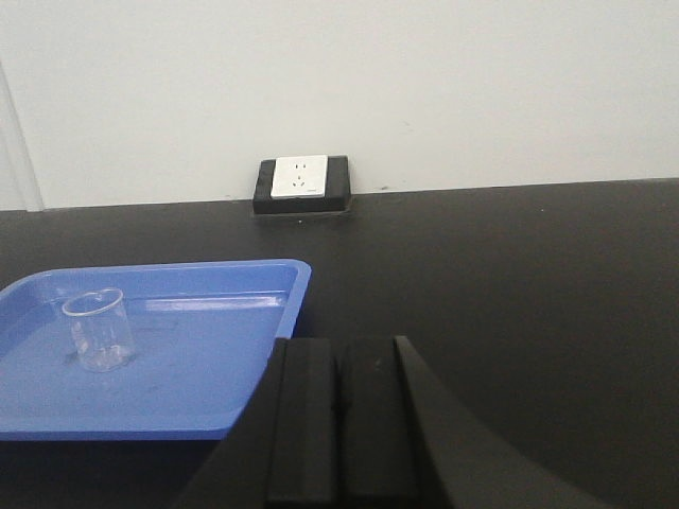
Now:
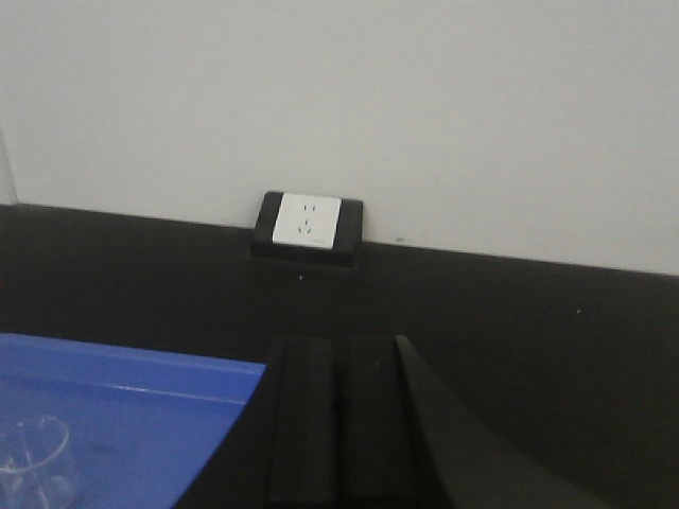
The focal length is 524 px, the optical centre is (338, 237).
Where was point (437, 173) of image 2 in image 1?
[407, 120]
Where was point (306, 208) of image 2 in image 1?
[297, 166]
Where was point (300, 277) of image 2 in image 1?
[299, 221]
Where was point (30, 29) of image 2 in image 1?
[43, 50]
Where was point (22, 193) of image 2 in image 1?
[48, 200]
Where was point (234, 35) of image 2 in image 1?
[216, 26]
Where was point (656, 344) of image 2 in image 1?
[613, 219]
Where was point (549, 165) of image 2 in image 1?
[501, 96]
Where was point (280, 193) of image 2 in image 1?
[273, 160]
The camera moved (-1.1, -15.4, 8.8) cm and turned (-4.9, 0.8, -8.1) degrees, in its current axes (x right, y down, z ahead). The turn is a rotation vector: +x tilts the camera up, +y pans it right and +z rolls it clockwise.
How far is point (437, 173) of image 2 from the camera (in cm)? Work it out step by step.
Same point in image 1: (407, 120)
Lens distortion: small
With the camera's turn undone = (407, 120) rotated by (4.9, -0.8, 8.1) degrees = (420, 83)
Disparity in y = 83 - 173 = -90 px
Pixels from centre = 83 - 237 = -154 px
Depth = (focal length * move down - pixels from centre * move ahead) / disparity = (524 * (-15.4) - (-154) * 8.8) / (-90) = (-8069.6 - (-1355.2)) / (-90) = -6714.4 / (-90) = 74.6 cm
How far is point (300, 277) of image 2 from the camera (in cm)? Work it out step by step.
Same point in image 1: (299, 221)
Lens distortion: small
With the camera's turn undone = (299, 221) rotated by (4.9, -0.8, 8.1) degrees = (297, 170)
Disparity in y = 170 - 277 = -107 px
Pixels from centre = 170 - 237 = -67 px
Depth = (focal length * move down - pixels from centre * move ahead) / disparity = (524 * (-15.4) - (-67) * 8.8) / (-107) = (-8069.6 - (-589.6)) / (-107) = -7480 / (-107) = 69.9 cm
